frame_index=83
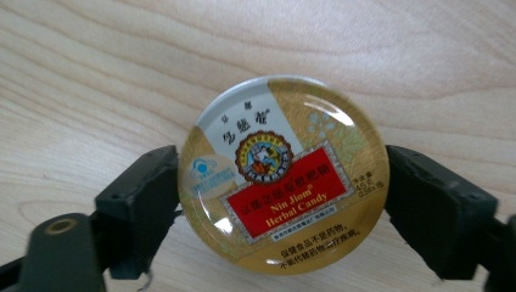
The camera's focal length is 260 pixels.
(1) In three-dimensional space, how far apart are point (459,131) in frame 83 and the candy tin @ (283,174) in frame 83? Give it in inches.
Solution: 3.3 in.
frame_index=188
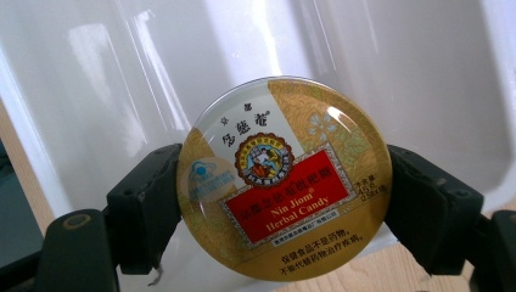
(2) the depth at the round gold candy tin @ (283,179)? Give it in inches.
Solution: 2.9 in.
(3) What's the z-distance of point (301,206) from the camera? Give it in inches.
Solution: 3.0 in.
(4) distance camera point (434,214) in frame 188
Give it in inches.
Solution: 2.6 in.
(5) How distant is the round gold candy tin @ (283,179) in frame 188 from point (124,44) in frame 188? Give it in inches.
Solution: 7.6 in.
